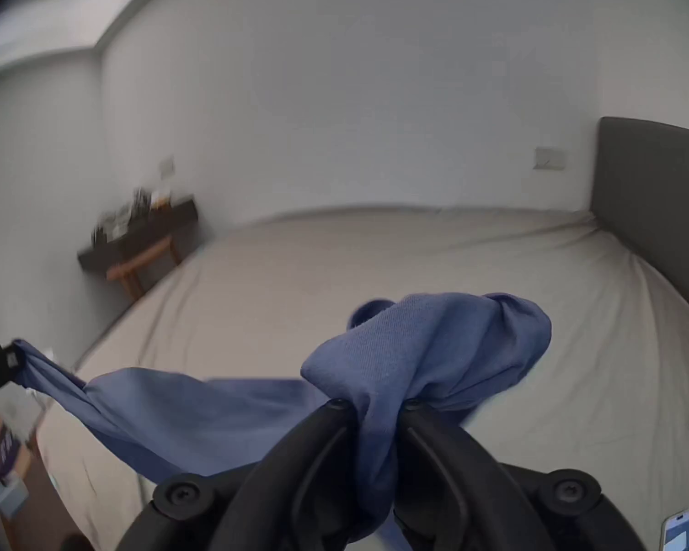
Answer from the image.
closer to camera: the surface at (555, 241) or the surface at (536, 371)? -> the surface at (536, 371)
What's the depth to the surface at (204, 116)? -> Roughly 119.4 cm.
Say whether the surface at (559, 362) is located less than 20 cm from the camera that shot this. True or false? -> false
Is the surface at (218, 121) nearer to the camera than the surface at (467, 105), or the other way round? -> The surface at (467, 105) sits closer.
